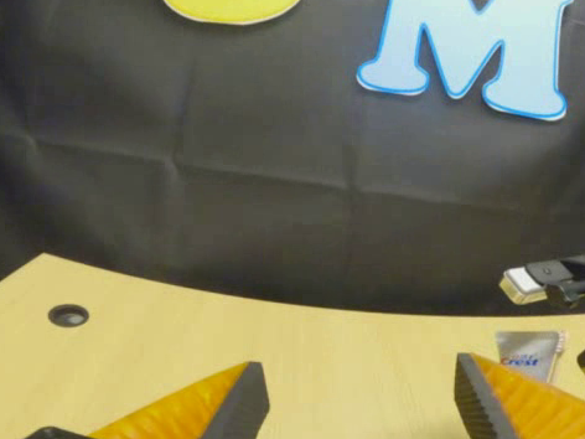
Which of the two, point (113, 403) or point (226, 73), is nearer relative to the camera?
point (113, 403)

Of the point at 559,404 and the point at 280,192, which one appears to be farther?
the point at 280,192

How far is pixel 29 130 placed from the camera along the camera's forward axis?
701mm

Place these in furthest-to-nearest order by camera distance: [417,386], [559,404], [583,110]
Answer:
[583,110] > [417,386] > [559,404]

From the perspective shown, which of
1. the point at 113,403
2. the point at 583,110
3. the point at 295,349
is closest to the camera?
the point at 113,403

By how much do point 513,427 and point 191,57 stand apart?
0.779m

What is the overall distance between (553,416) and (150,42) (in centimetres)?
83.2

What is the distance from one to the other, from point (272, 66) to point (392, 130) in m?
0.266

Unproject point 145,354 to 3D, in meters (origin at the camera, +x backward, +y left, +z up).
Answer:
(-0.452, 0.190, -0.193)

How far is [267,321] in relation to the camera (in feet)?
1.894

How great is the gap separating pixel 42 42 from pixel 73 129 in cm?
24.5

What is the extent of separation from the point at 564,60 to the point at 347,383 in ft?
2.502

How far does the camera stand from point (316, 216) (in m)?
0.745

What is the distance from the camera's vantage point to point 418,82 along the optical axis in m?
0.667

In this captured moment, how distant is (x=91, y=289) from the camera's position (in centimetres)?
57.3

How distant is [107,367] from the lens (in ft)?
1.340

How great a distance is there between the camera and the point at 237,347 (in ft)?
1.651

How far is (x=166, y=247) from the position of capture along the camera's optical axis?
30.41 inches

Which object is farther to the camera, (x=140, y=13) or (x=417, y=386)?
(x=140, y=13)

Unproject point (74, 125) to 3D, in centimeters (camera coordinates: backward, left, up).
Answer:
(-70.6, 45.5, 19.9)

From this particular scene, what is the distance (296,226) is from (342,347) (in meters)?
0.298

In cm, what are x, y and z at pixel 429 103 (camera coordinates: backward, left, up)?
(-66.9, -24.9, 24.2)

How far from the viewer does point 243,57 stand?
0.690 m
